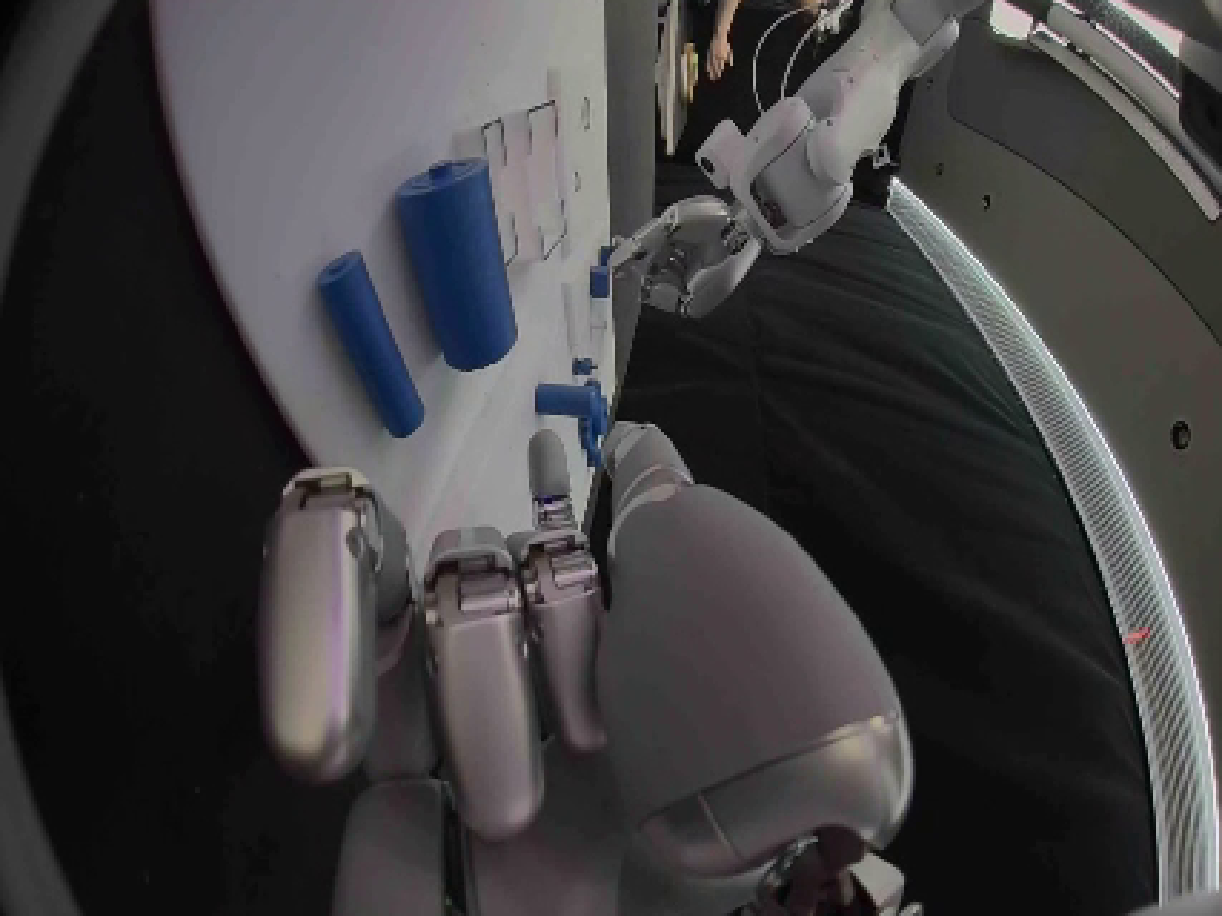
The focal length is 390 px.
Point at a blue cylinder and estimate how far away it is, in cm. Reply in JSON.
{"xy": [447, 216], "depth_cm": 10.9}
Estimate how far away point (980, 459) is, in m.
1.019
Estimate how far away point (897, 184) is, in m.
2.456
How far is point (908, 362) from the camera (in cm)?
125.9
